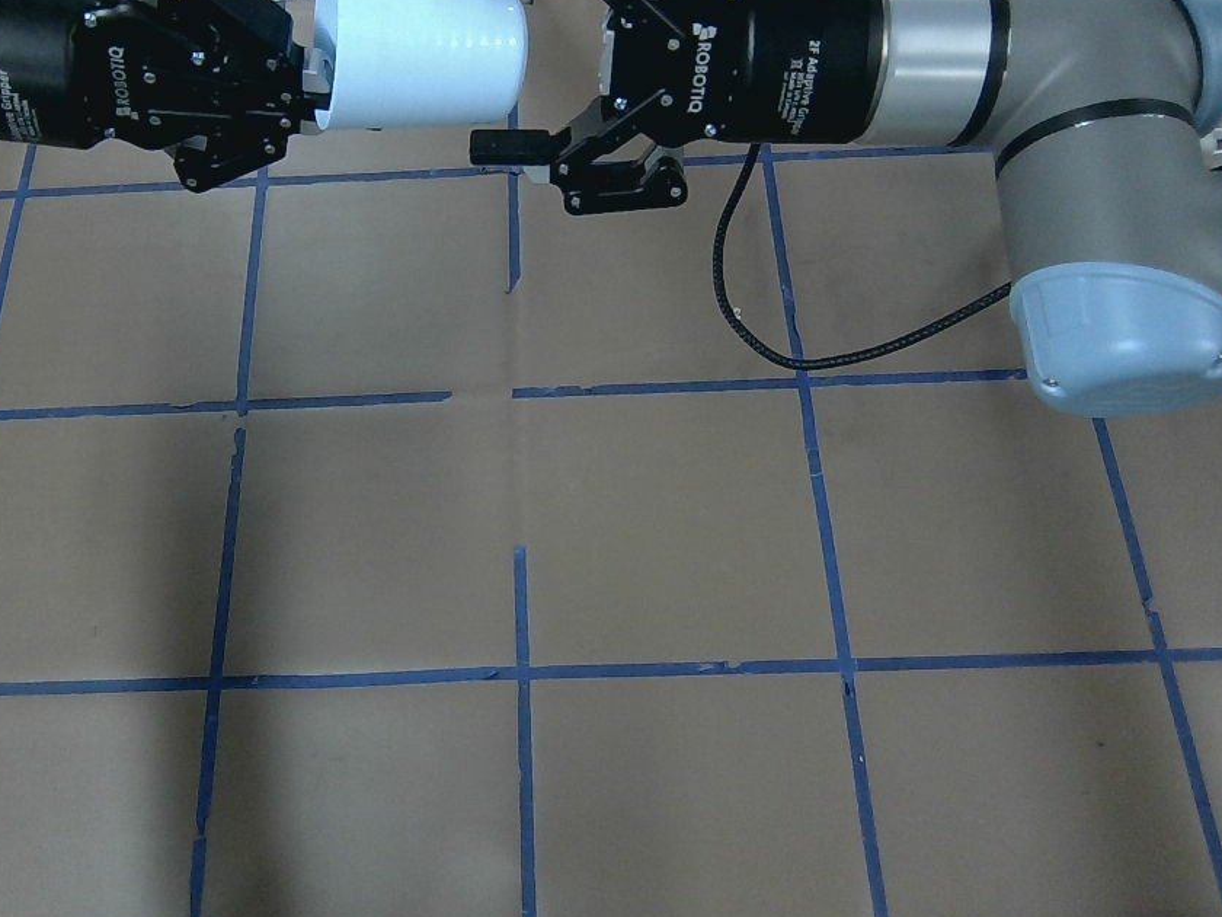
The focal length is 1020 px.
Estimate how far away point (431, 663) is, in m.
0.794
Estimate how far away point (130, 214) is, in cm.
98.8
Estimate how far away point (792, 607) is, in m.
0.797
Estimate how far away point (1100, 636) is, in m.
0.775
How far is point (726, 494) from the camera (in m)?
0.834
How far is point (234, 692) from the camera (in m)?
0.794
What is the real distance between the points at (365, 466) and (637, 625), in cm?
26.1
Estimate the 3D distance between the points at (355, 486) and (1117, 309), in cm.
60.5
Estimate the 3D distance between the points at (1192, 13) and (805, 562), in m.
0.489
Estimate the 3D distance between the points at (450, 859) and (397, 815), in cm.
4.9
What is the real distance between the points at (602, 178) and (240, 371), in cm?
49.8
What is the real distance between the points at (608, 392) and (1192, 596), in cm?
47.6
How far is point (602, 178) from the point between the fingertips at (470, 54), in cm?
9.3
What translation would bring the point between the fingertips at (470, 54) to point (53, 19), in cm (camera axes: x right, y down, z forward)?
-16.8, 0.0, -4.2
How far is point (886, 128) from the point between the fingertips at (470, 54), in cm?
18.4
